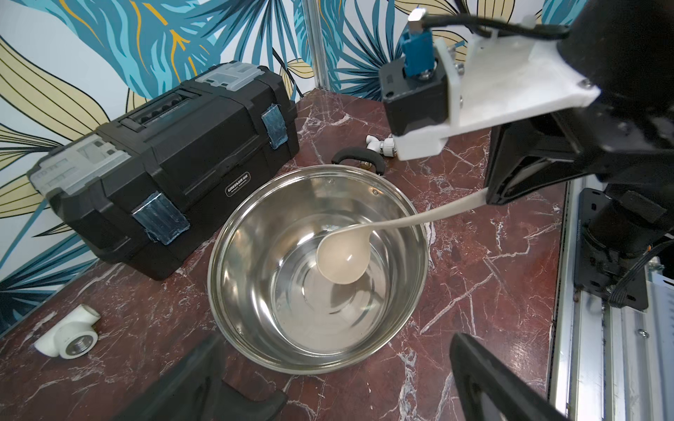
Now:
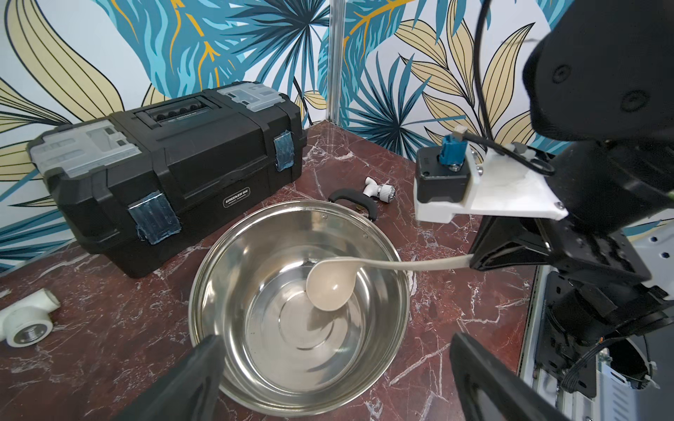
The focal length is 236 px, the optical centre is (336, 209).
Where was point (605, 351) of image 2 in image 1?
[654, 259]
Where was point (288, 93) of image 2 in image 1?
[268, 65]
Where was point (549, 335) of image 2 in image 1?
[588, 255]
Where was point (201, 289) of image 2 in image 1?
[217, 278]
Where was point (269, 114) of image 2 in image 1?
[250, 90]
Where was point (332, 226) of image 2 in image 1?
[334, 189]
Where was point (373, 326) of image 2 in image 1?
[395, 280]
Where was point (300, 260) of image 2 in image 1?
[311, 231]
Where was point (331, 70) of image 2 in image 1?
[311, 31]
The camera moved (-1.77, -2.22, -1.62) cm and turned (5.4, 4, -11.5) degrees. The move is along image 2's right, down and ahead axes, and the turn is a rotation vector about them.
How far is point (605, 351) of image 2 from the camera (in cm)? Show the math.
Same point in image 1: (654, 259)
Lens distortion: small, but non-square pixels can throw off triangulation
Estimated depth ~ 36.4 cm
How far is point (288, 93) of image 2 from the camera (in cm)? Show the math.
Same point in image 1: (268, 65)
Lens distortion: small, but non-square pixels can throw off triangulation
Estimated depth ~ 72.0 cm
